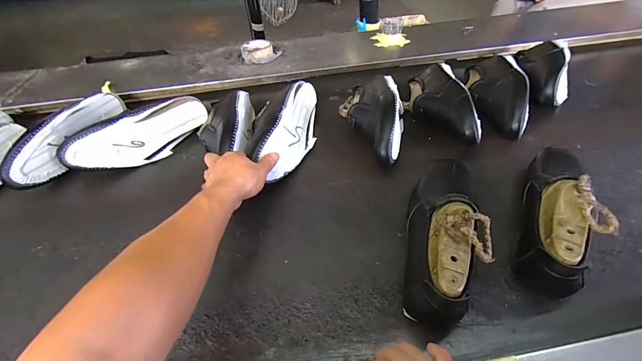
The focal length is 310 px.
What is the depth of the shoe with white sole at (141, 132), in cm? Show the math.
Endpoints: (58, 159), (208, 114)
True size ≈ 31.4 cm
Size in the image = √((208 − 58)² + (159 − 114)²) = 157 px
Depth = focal length × true size ÷ size in the image = 310 × 31.4 ÷ 157 = 62.0 cm
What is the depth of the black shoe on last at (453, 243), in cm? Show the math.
Endpoints: (454, 159), (444, 328)
True size ≈ 22.6 cm
Size in the image = √((454 − 444)² + (328 − 159)²) = 169 px
Depth = focal length × true size ÷ size in the image = 310 × 22.6 ÷ 169 = 41.5 cm
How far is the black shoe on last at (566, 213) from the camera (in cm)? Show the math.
Endpoints: (569, 151), (552, 297)
True size ≈ 20.5 cm
Size in the image = √((569 − 552)² + (297 − 151)²) = 147 px
Depth = focal length × true size ÷ size in the image = 310 × 20.5 ÷ 147 = 43.2 cm
